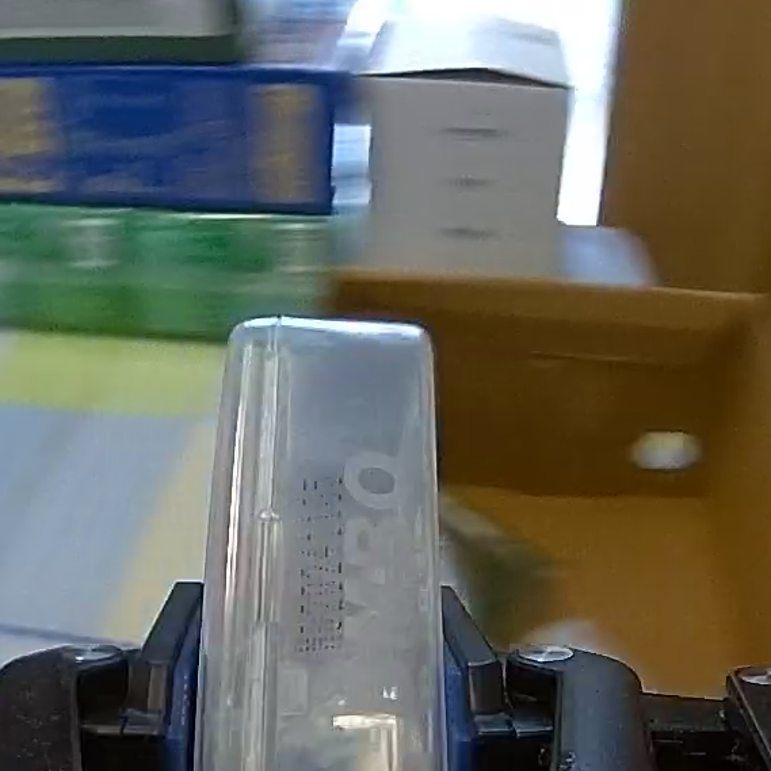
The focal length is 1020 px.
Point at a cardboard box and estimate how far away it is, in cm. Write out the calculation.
Pixel: (468, 105)
Edge pixels: (370, 148), (563, 148)
Apparent span = 563 - 370 = 193 px
Real span ≈ 11.2 cm
Depth = focal length × real span / apparent span = 1020 × 11.2 / 193 = 59.2 cm
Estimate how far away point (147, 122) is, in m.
0.577
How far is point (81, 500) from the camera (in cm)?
53.6
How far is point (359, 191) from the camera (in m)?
0.605
